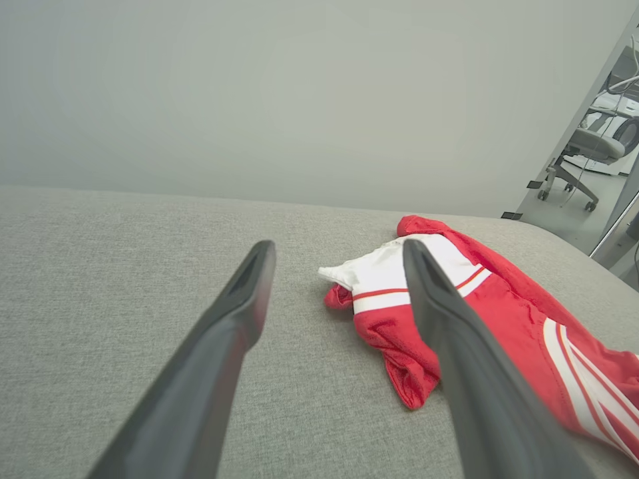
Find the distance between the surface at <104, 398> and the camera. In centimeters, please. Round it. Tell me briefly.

About 18 centimeters from the camera.

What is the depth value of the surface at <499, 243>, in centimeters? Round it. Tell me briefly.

49 centimeters from the camera.

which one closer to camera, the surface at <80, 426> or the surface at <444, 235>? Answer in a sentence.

That would be the surface at <80, 426>.

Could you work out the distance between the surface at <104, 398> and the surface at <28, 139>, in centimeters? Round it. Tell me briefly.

Around 57 centimeters, point to point.

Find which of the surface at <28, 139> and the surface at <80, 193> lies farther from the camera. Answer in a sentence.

The surface at <28, 139> is further.

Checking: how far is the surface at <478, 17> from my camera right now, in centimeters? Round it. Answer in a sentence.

It's roughly 55 centimeters from the lens.

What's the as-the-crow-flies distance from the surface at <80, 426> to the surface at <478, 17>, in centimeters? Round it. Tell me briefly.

Somewhere around 74 centimeters.

